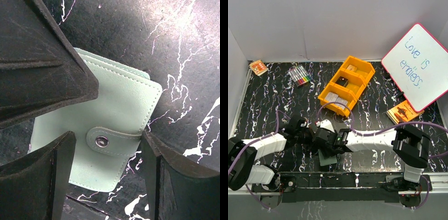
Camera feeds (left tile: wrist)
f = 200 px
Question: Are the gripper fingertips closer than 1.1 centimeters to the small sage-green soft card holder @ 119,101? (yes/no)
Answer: No.

